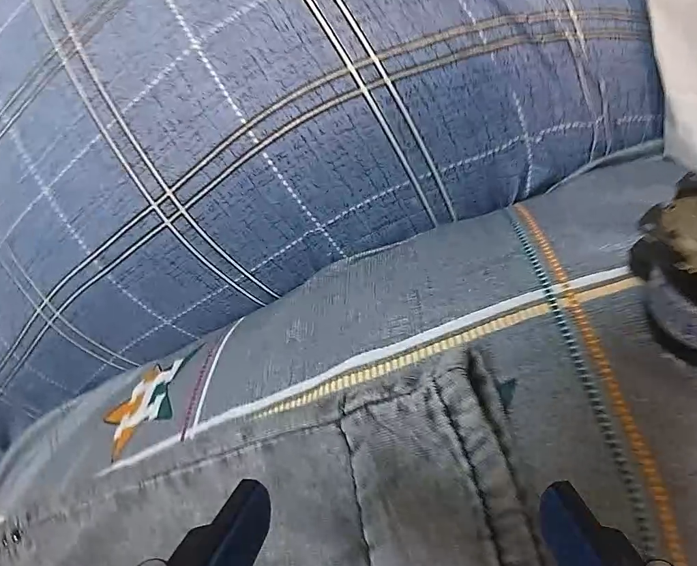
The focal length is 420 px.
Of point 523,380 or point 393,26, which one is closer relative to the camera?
point 523,380

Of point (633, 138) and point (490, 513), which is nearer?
point (490, 513)

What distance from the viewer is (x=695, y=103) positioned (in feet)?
0.606

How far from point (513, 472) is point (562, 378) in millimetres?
49

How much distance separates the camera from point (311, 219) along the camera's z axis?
290 millimetres

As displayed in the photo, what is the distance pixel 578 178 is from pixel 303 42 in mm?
211

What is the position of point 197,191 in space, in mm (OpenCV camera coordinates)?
(-104, -66, 274)

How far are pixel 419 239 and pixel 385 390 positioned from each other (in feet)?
0.415

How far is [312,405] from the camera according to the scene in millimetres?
214

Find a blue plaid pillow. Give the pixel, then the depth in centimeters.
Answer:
[256, 115], 25.0 centimeters

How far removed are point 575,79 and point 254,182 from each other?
0.754 ft

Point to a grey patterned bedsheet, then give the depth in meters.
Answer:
[365, 326], 0.241 meters

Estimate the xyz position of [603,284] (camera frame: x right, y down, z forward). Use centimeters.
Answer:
(12.9, -0.4, 18.7)

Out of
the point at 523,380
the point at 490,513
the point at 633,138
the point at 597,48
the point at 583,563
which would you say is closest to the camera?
the point at 583,563

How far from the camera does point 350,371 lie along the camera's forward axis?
0.219m

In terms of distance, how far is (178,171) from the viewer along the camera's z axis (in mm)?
266

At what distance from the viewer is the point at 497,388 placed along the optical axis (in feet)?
0.571

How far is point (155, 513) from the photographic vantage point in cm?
21.5

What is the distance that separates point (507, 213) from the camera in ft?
0.900
